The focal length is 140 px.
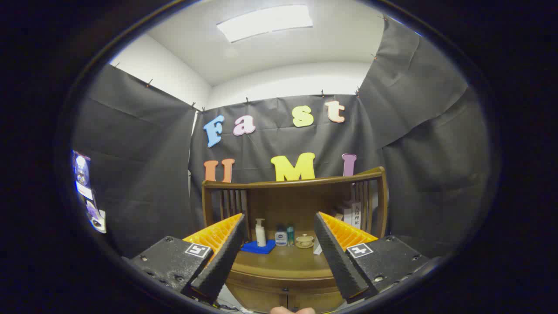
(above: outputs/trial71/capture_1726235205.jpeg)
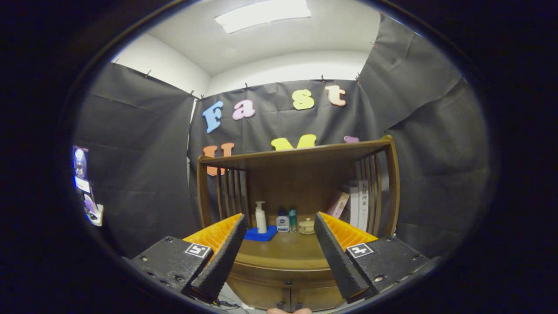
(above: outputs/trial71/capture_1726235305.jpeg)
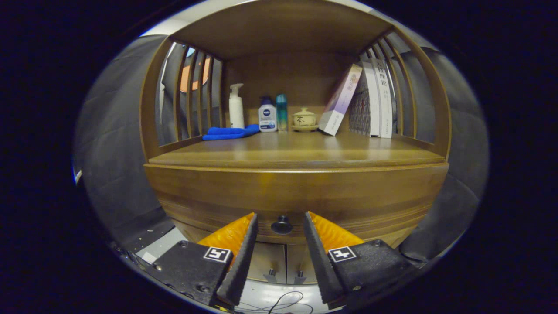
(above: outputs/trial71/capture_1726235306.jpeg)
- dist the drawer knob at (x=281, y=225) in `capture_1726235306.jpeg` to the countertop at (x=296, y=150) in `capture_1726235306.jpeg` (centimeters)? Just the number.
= 11
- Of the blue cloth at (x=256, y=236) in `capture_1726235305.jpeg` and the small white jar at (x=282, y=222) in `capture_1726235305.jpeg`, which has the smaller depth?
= blue cloth
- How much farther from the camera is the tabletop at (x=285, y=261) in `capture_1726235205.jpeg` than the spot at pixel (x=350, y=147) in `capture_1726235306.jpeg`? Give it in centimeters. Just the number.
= 23
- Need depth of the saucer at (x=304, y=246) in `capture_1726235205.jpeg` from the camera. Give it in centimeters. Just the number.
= 51
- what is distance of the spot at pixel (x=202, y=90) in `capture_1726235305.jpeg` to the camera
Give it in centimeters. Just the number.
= 197
